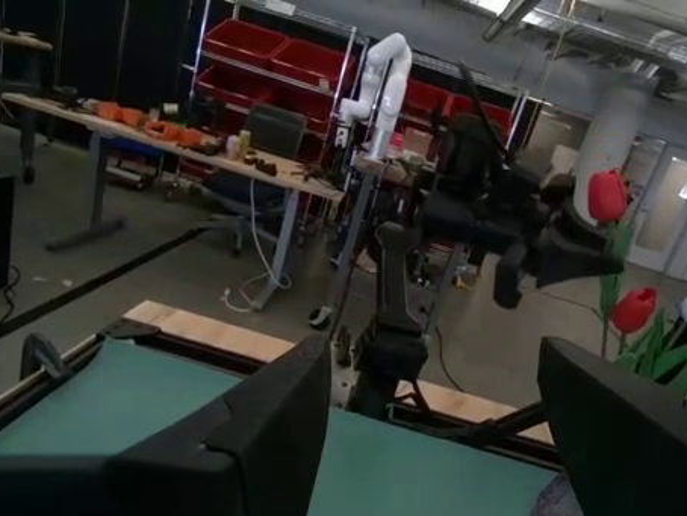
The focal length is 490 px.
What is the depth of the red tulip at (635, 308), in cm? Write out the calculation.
Actual span ≈ 4.9 cm
Endpoints: (617, 328), (654, 290)
Span in pixels = √((654 - 617)² + (328 - 290)²) = 53 px
Depth = focal length · actual span / span in pixels = 490 · 4.9 / 53 = 45.3 cm
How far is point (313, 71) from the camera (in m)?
3.867
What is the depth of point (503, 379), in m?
3.019
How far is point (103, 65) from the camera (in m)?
4.257
